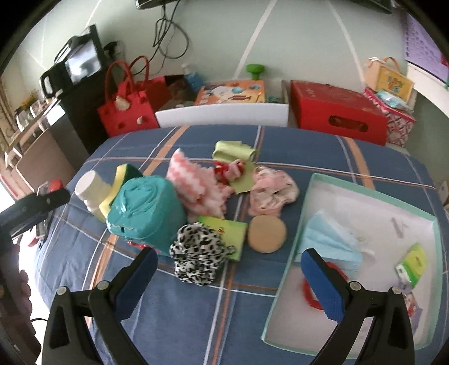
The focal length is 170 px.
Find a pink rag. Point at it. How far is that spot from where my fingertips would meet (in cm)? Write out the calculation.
Where the fingertips would meet: at (228, 245), depth ~ 12.9 cm
Pink rag: at (203, 196), depth ~ 22.9 cm
Forward = object depth - fingertip depth = 22.9 - 12.9 = 10.0 cm
Right of the fingertips ~ -3.3 cm
Down from the fingertips ~ -3.8 cm
Total distance = sqrt(forward**2 + right**2 + down**2) = sqrt(10.0**2 + (-3.3)**2 + (-3.8)**2) = 11.2 cm
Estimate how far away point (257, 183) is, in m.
0.228
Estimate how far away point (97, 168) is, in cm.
38.3
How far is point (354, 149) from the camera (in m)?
0.305
